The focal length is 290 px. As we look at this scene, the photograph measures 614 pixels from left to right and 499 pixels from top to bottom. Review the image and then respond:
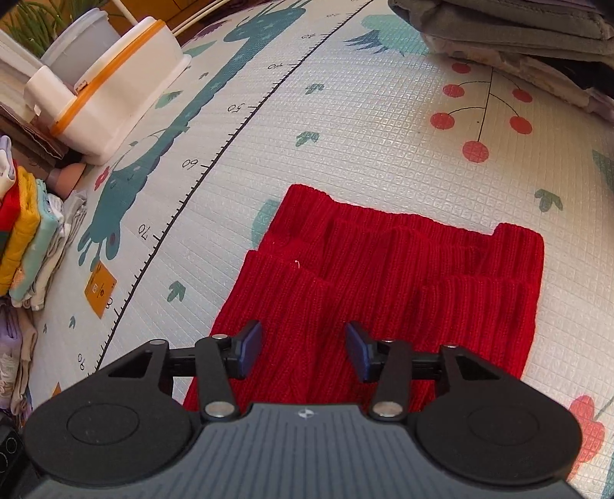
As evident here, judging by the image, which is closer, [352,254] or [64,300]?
[352,254]

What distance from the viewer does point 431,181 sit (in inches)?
7.63

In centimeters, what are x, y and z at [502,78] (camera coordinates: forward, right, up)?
(20.2, 21.1, 19.2)

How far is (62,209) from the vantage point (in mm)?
431

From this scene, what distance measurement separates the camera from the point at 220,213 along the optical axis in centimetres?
26.4

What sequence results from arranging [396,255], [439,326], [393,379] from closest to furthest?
[393,379]
[439,326]
[396,255]

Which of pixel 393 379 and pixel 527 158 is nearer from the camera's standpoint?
pixel 393 379

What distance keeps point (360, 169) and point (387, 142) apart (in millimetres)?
37

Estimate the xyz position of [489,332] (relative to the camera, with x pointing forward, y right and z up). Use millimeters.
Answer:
(118, 93, -36)

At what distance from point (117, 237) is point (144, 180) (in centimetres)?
9.2

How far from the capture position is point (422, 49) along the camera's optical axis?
0.261 meters

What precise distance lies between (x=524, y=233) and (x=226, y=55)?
0.607 m

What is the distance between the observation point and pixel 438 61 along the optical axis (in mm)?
244

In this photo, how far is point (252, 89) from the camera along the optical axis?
34.7 cm

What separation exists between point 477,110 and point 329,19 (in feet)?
1.227

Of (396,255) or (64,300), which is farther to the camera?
(64,300)

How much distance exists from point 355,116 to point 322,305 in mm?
191

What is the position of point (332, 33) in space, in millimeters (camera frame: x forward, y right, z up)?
(354, 46, 364)

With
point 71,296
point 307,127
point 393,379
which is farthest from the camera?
point 71,296

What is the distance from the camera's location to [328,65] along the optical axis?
1.008 feet

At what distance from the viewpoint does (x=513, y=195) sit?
0.536 feet

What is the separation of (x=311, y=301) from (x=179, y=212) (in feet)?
0.691

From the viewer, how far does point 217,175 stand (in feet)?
0.954
